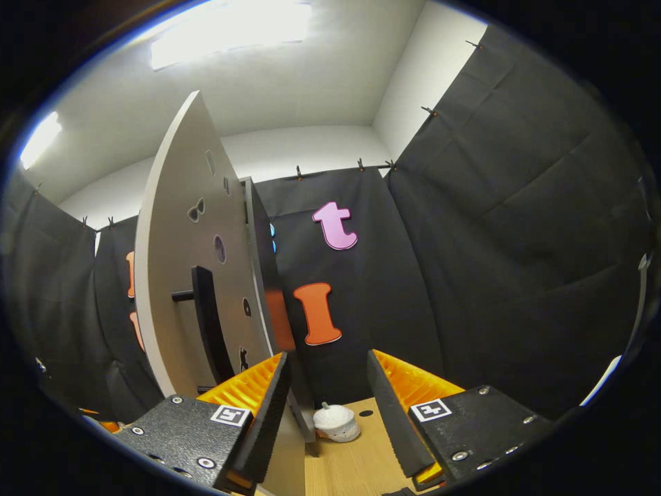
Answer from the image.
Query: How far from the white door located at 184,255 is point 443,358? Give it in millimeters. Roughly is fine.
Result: 1076
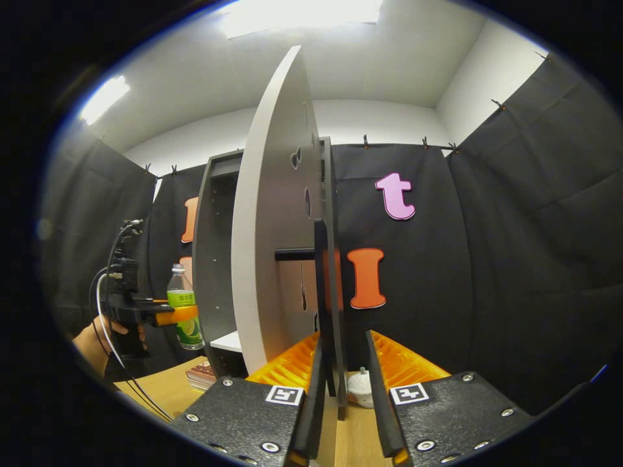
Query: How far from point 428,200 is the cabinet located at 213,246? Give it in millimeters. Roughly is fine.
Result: 979
